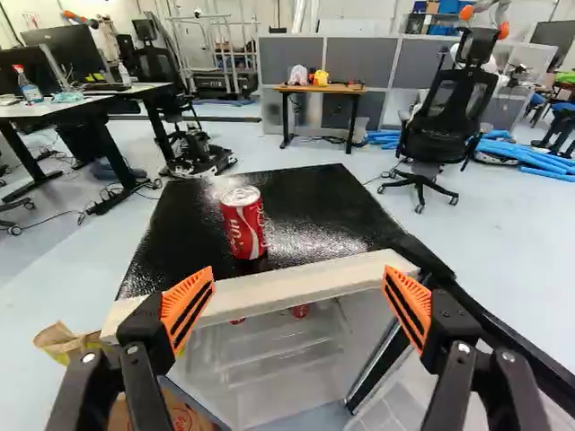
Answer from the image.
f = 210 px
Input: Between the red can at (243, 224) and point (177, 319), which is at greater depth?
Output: the red can at (243, 224)
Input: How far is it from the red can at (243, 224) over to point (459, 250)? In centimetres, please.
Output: 165.4 cm
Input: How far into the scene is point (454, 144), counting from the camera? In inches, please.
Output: 63.1 in
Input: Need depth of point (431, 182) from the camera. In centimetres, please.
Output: 187.4 cm
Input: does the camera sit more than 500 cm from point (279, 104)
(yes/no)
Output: no
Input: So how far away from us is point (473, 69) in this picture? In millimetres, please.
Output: 1234 mm
